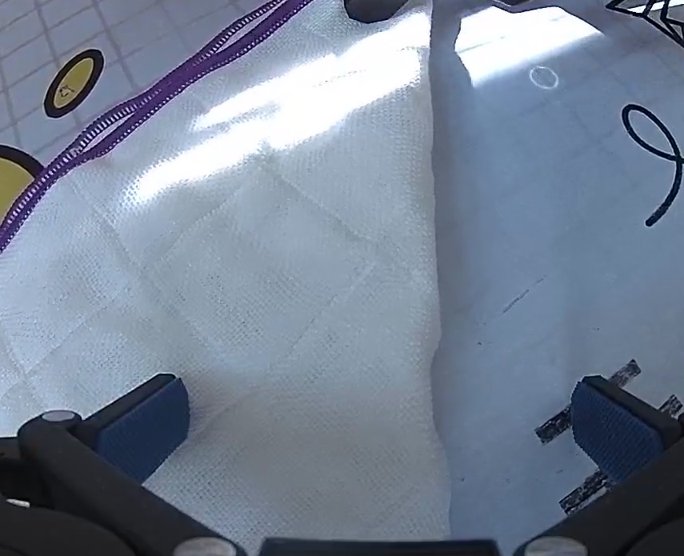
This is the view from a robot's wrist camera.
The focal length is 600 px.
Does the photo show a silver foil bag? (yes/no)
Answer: no
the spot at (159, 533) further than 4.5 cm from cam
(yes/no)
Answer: yes
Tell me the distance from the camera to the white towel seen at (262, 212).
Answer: 16.5 cm
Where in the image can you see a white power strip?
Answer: I don't see the white power strip anywhere in the frame.
